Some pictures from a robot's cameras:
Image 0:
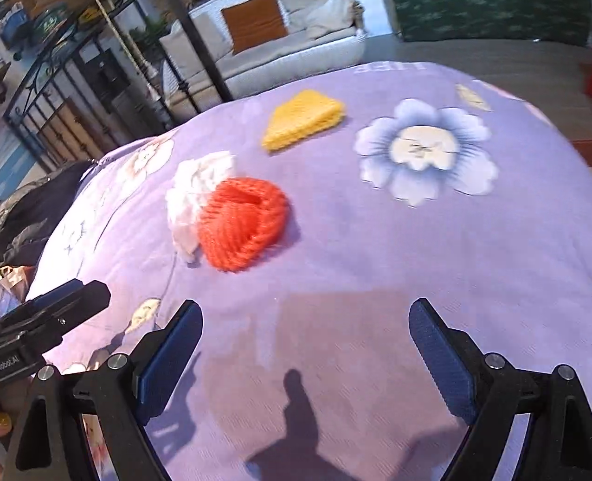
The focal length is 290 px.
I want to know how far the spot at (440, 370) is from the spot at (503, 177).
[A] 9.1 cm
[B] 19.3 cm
[B] 19.3 cm

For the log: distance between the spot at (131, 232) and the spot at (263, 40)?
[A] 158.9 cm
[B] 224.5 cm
[A] 158.9 cm

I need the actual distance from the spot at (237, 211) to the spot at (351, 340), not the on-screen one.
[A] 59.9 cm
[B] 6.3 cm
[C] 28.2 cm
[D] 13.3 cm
[D] 13.3 cm

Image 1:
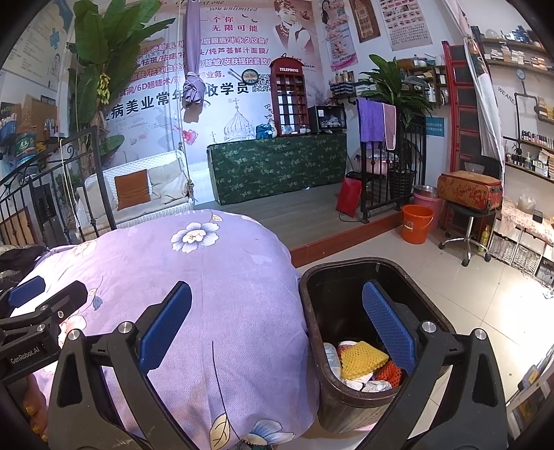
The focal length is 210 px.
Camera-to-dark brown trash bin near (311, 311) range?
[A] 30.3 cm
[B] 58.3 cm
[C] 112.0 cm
[A] 30.3 cm

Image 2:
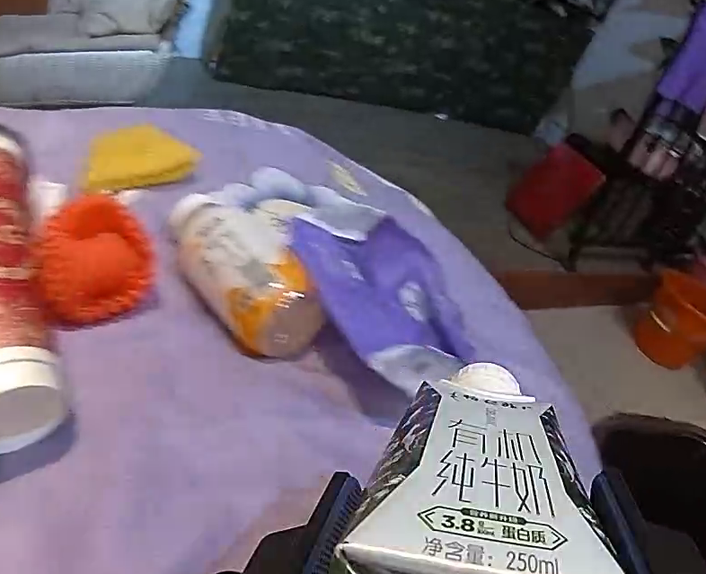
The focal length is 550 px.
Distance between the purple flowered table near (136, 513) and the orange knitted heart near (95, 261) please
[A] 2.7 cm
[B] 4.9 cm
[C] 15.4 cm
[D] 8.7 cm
[C] 15.4 cm

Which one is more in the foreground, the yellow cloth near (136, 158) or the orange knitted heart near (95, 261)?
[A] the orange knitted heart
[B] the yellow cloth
[A] the orange knitted heart

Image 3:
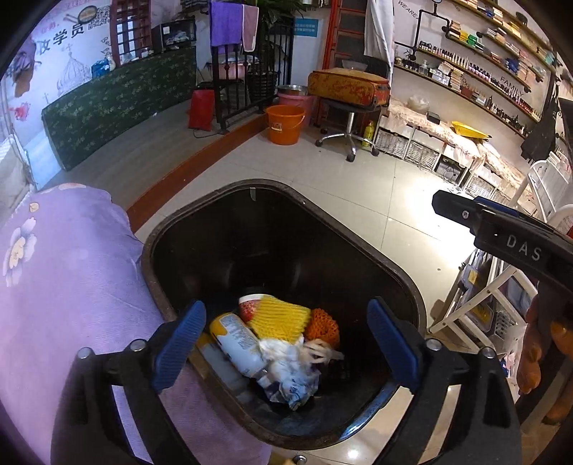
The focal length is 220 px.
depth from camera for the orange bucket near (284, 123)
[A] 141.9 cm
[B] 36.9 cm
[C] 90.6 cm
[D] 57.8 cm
[A] 141.9 cm

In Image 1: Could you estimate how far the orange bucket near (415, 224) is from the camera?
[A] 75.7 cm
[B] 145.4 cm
[B] 145.4 cm

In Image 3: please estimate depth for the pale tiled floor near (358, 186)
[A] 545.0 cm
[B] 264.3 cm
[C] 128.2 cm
[C] 128.2 cm

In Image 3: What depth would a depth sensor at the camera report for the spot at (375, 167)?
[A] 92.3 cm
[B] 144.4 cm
[B] 144.4 cm

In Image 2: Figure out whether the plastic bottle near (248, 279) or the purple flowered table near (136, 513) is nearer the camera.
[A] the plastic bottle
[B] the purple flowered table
[B] the purple flowered table

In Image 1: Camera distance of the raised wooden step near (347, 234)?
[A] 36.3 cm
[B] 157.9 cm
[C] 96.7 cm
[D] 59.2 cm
[B] 157.9 cm

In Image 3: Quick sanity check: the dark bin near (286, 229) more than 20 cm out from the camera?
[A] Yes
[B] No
[A] Yes

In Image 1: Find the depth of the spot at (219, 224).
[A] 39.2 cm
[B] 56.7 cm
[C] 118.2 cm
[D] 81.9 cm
[B] 56.7 cm

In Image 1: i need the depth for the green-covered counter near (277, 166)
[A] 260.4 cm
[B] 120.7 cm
[A] 260.4 cm

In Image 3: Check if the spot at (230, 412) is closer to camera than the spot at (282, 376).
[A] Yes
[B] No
[A] Yes

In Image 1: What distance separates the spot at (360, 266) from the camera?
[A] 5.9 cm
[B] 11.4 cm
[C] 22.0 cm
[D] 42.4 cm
[D] 42.4 cm

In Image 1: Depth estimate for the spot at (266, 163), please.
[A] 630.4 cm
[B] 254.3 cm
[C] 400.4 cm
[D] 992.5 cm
[B] 254.3 cm

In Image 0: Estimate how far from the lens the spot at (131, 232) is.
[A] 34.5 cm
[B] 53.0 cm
[A] 34.5 cm

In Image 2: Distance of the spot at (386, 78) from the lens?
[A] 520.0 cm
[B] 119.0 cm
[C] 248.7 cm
[C] 248.7 cm

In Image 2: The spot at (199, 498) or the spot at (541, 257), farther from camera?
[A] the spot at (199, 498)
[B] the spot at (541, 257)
[B] the spot at (541, 257)

